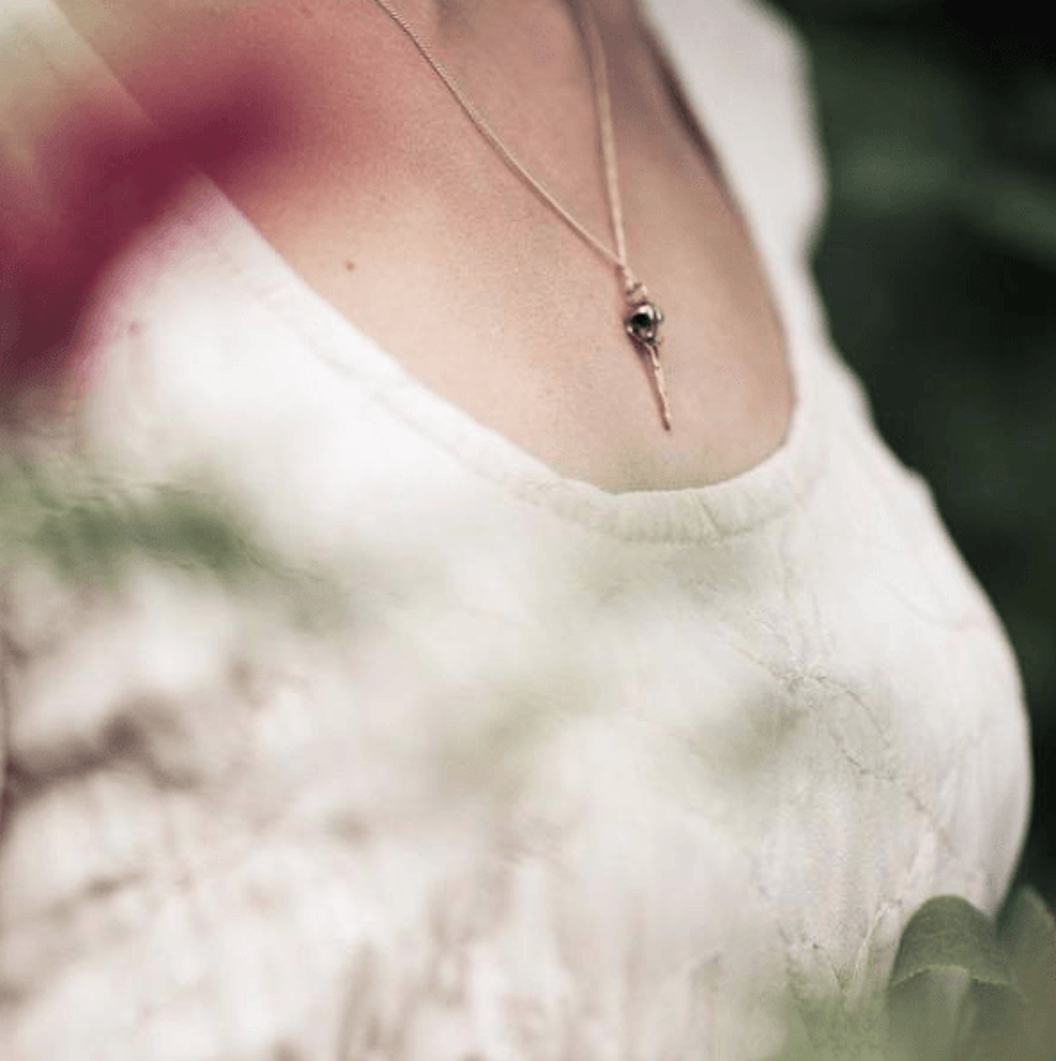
Input: Now find how far the green leaf at column 953, row 944 is from the pendant at column 647, row 342. Report lengths in cm. A rough figure will do. Answer in JSON.
Output: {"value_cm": 18}
Input: How much does the pendant at column 647, row 342 measure along its longest side? Report lengths in cm. A rough figure will do. Answer in JSON.
Output: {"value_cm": 4}
